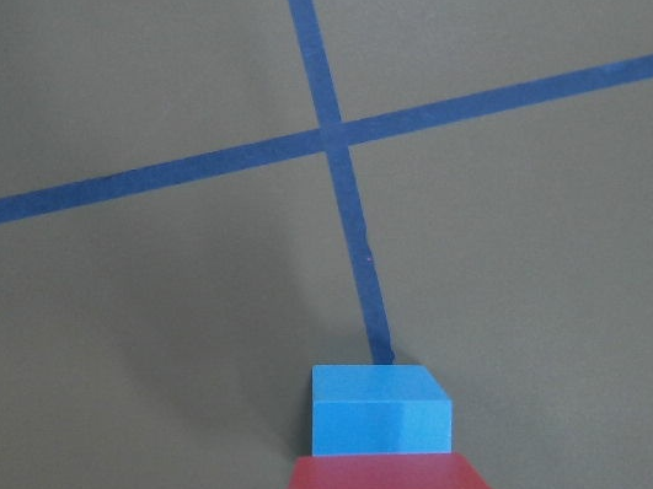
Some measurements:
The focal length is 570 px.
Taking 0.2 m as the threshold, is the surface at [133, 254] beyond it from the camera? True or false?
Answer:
True.
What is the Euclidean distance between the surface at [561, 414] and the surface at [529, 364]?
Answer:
0.028 m.
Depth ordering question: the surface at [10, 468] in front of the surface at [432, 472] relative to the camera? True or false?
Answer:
False.
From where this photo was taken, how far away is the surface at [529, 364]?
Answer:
0.250 m.
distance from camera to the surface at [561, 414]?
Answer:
0.251 m.
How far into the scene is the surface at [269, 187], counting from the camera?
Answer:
0.242 m.
